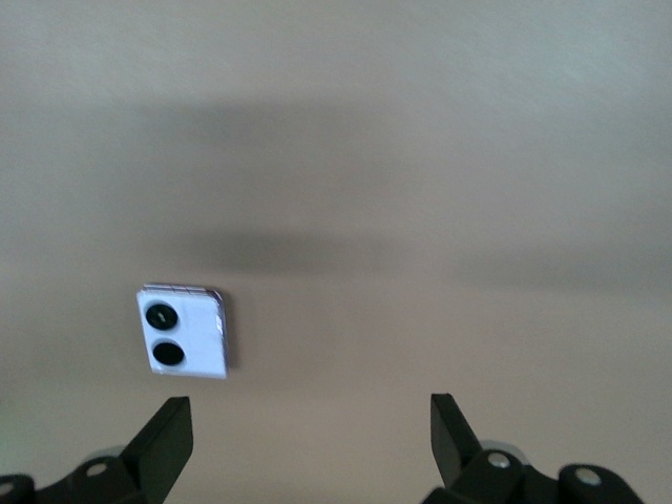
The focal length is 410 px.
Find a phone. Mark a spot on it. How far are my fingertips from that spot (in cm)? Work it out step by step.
Where the fingertips would meet: pixel (311, 401), depth: about 16.4 cm
Phone: pixel (183, 330), depth: about 35.3 cm
Forward = object depth - fingertip depth = 35.3 - 16.4 = 18.9 cm
Right of the fingertips: about -12.5 cm
Down from the fingertips: about 0.7 cm
Straight-line distance = sqrt(forward^2 + right^2 + down^2) = sqrt(18.9^2 + (-12.5)^2 + 0.7^2) = 22.7 cm
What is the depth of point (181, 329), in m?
0.353
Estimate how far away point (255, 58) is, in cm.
28.5
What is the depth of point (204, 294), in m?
0.349
